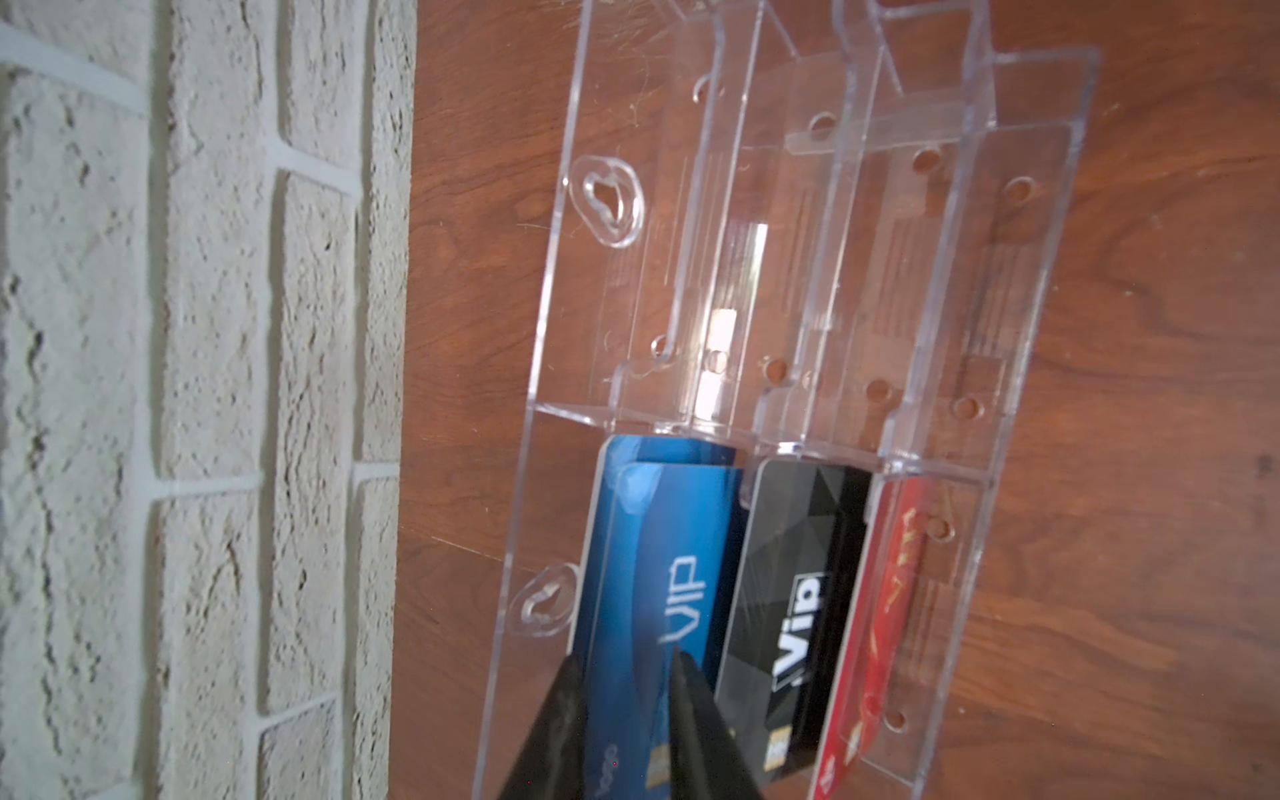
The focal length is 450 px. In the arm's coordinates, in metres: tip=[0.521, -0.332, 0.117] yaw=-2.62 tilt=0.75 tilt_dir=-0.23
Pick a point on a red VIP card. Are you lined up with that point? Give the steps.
Red VIP card: at (894, 589)
Spot straight below the gripper: (629, 666)
Gap right in the picture ≈ 0.043 m
Gap up in the picture ≈ -0.003 m
Picture right, in the arm's axes = (cos(yaw), sin(yaw)) = (cos(-2.62), sin(-2.62)) = (-0.867, -0.498)
Picture up, in the arm's axes = (-sin(yaw), cos(yaw)) = (0.498, -0.867)
Move = gap right · picture right + gap up · picture up = 0.043 · (-0.867, -0.498) + (-0.003) · (0.498, -0.867) = (-0.039, -0.019) m
Goal = tip + move = (0.521, -0.332) + (-0.039, -0.019) = (0.482, -0.351) m
Distance to move = √((-0.039)² + (-0.019)²) = 0.043 m
Lined up (within 0.02 m)? 0.043 ≥ 0.02, so no
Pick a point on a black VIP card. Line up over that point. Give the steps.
Black VIP card: at (804, 589)
Spot straight below the gripper: (629, 666)
Gap right in the picture ≈ 0.027 m
Gap up in the picture ≈ 0.009 m
Picture right, in the arm's axes = (cos(yaw), sin(yaw)) = (cos(-2.62), sin(-2.62)) = (-0.867, -0.498)
Picture up, in the arm's axes = (-sin(yaw), cos(yaw)) = (0.498, -0.867)
Move = gap right · picture right + gap up · picture up = 0.027 · (-0.867, -0.498) + 0.009 · (0.498, -0.867) = (-0.019, -0.021) m
Goal = tip + move = (0.521, -0.332) + (-0.019, -0.021) = (0.502, -0.353) m
Distance to move = √((-0.019)² + (-0.021)²) = 0.028 m
Lined up before moving (within 0.02 m)? 0.028 ≥ 0.02, so no
